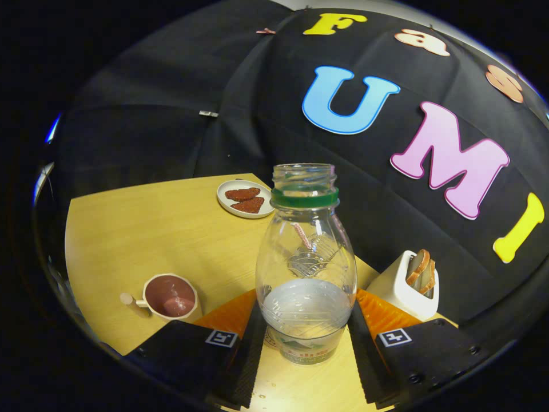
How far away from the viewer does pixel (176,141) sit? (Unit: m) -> 0.824m
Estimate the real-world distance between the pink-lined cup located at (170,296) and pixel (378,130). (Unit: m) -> 0.673m
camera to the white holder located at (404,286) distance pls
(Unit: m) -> 0.230m
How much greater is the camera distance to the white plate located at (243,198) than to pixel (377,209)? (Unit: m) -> 0.104m
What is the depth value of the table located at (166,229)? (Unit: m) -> 0.417m
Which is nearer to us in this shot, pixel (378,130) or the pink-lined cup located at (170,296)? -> the pink-lined cup located at (170,296)
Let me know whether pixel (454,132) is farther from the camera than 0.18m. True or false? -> true
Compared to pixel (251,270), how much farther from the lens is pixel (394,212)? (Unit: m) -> 0.078m
